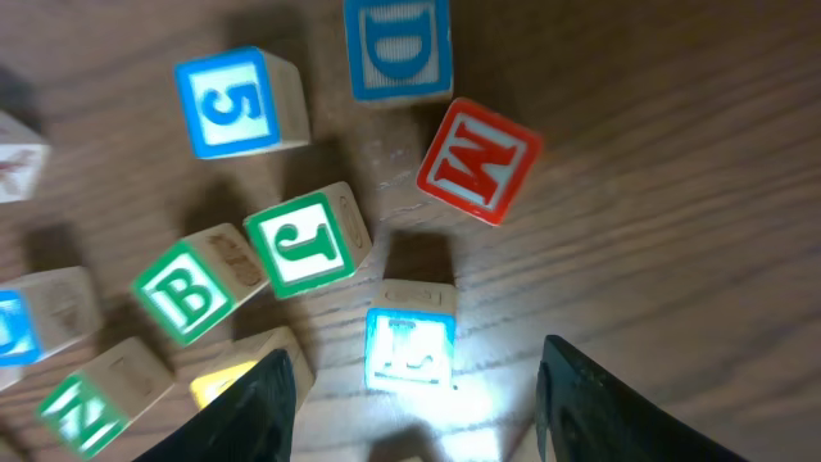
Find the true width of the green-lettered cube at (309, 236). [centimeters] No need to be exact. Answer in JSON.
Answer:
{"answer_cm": 4}
